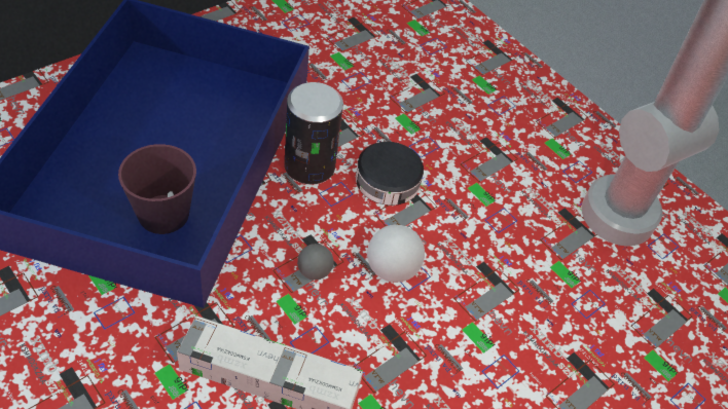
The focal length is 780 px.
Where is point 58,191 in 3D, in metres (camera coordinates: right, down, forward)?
(-0.365, -0.015, 0.945)

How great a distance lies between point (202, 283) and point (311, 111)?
23.3 cm

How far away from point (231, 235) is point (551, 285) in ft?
1.268

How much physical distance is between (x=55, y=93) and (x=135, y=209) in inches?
7.35

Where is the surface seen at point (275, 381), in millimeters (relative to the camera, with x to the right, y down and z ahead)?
(-88, 177, 783)

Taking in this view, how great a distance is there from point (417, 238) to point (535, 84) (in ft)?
1.326

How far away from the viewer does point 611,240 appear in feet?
3.238

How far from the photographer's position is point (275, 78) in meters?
1.106

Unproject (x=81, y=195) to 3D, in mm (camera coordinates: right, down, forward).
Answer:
(-337, -11, 945)

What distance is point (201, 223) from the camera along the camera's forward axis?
939 millimetres

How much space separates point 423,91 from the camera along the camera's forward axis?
1130 millimetres

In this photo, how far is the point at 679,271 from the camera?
38.48 inches

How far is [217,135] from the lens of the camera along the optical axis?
1030mm

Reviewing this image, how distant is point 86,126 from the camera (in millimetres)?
1014

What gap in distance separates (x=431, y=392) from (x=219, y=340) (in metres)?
0.231

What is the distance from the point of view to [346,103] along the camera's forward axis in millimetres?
1098

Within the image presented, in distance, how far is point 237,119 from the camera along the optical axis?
105.1cm
